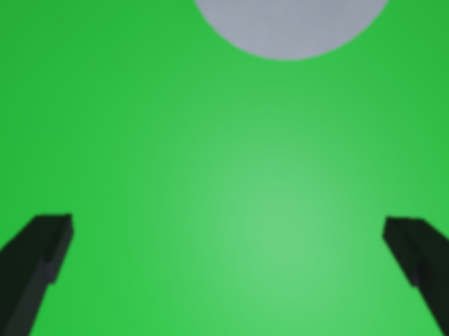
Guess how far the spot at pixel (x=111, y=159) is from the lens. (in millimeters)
228 millimeters.
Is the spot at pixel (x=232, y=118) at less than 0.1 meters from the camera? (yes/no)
No.
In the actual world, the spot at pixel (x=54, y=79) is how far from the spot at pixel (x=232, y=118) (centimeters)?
9.0 centimeters.
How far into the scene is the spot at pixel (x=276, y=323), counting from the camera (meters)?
0.292 meters.
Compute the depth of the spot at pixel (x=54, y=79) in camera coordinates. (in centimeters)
20.4 centimeters.
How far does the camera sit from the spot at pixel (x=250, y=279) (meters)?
0.274 meters.
